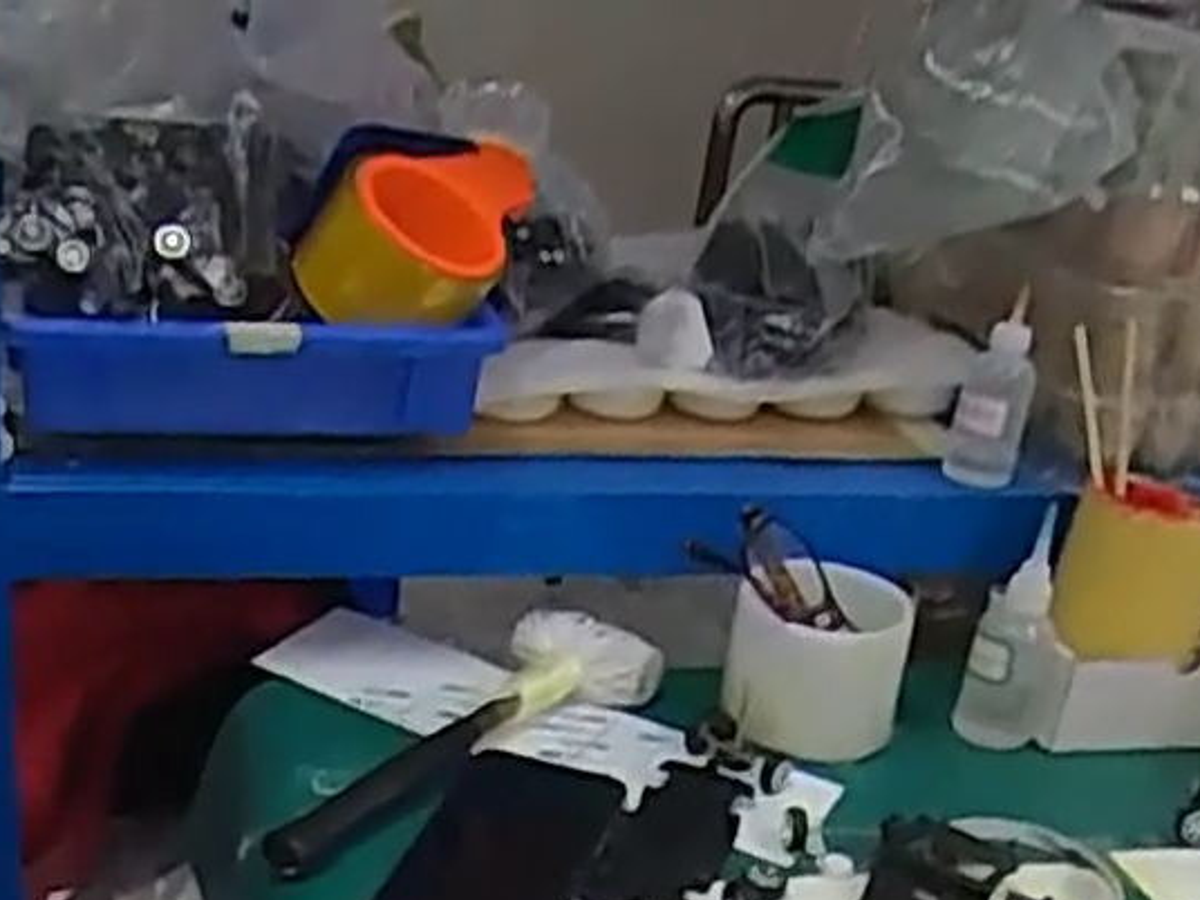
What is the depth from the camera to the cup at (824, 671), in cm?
78.5
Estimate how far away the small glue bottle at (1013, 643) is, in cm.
80.0
